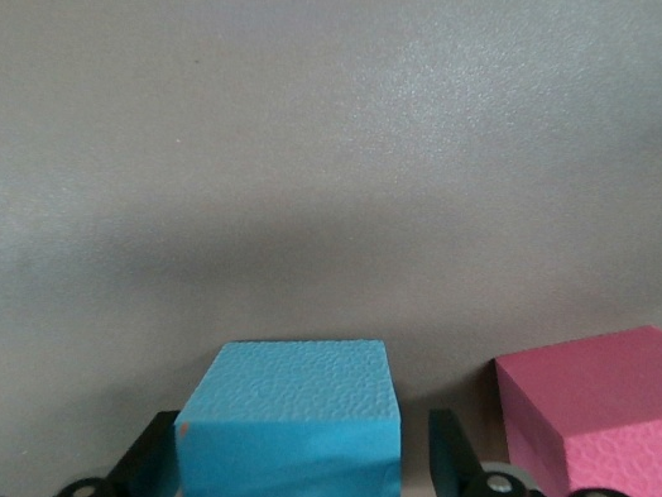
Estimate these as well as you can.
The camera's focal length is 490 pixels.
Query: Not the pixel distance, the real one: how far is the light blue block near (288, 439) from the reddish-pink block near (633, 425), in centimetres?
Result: 8.8 cm
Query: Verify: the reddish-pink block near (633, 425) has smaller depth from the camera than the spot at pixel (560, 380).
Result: yes
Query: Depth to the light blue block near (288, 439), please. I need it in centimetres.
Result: 12.5 cm
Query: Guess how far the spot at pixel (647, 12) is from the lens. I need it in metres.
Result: 0.160 m
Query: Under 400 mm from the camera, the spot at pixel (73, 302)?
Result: yes
